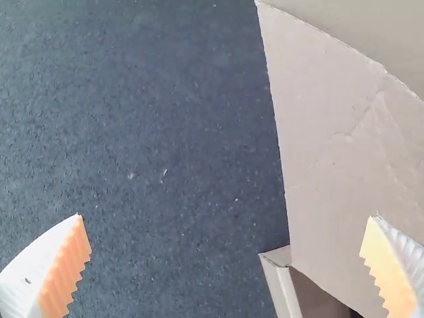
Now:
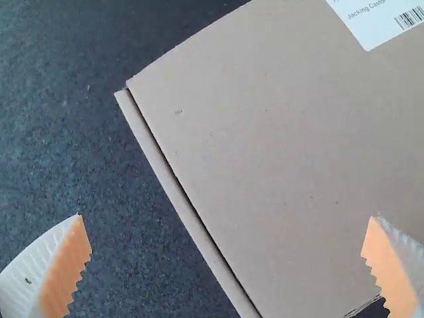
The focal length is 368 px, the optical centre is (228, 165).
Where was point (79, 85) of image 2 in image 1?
[153, 163]
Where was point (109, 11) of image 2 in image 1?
[199, 87]
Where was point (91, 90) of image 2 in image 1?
[168, 176]
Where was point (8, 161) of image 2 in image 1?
[44, 209]
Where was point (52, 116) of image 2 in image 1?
[113, 185]
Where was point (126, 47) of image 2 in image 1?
[216, 144]
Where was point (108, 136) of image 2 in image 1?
[182, 233]
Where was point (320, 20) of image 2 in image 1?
out of view
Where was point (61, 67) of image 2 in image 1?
[131, 130]
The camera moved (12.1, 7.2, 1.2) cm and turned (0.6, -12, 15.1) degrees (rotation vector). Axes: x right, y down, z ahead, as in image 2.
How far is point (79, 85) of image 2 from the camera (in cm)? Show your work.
Same point in image 1: (153, 163)
Lens distortion: too large to triangulate
Depth ≈ 26.3 cm
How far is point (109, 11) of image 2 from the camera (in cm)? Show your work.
Same point in image 1: (199, 87)
Lens distortion: too large to triangulate
Depth ≈ 26.7 cm
